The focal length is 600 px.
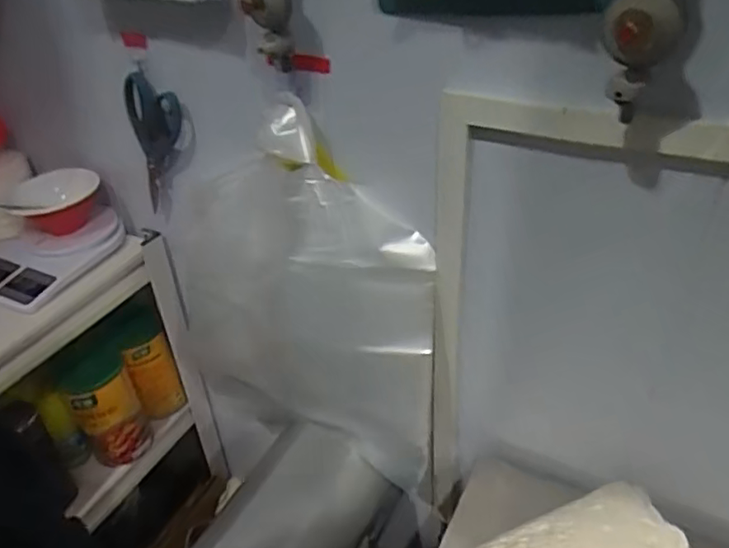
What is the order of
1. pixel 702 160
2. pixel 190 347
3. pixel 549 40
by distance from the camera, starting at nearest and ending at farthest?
pixel 702 160, pixel 549 40, pixel 190 347

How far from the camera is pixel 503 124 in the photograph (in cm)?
58.8

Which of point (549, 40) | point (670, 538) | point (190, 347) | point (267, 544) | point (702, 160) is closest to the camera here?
point (702, 160)

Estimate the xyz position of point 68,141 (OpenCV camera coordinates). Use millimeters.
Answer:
(-456, -204, 921)

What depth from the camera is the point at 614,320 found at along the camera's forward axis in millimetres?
686

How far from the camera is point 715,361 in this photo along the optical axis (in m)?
0.700

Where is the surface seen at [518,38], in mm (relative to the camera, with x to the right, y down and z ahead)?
(145, -222, 563)

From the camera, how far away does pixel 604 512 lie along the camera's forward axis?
654 mm

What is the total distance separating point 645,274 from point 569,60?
0.240 metres

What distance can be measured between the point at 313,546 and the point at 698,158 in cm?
68.7

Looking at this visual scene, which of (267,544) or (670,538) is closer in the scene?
(670,538)

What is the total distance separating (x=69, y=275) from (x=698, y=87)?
0.850m

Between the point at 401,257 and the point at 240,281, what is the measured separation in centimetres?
22.5

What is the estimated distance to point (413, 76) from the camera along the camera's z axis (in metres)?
0.622

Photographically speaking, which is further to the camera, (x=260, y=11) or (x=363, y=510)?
(x=363, y=510)

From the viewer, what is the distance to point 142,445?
1073 mm

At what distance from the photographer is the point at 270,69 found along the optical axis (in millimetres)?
684

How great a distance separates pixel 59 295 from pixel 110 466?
34.1cm

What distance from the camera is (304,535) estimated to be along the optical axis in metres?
0.841

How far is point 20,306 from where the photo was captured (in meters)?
0.849

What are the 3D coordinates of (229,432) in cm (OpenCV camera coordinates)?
(-27.3, 32.0, 121.3)

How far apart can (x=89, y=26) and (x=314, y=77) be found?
315 mm
